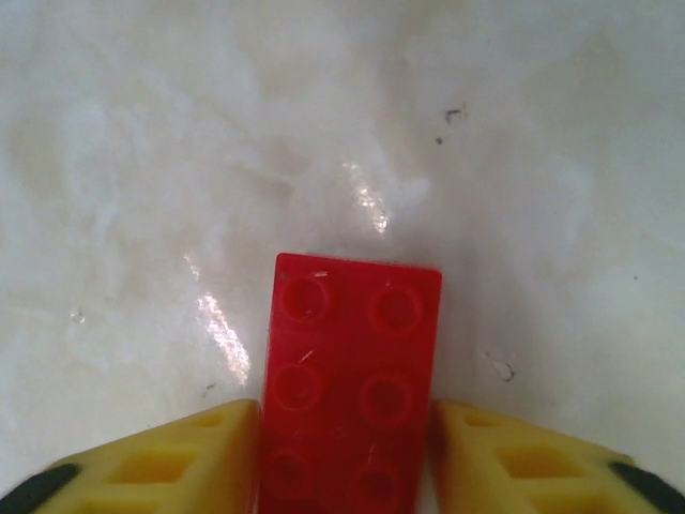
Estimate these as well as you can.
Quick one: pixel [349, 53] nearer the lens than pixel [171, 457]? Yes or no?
no

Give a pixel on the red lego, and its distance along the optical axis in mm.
[351, 364], 78 millimeters

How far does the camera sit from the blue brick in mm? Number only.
no blue brick in this image

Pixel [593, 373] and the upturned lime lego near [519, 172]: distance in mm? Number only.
can't see any upturned lime lego

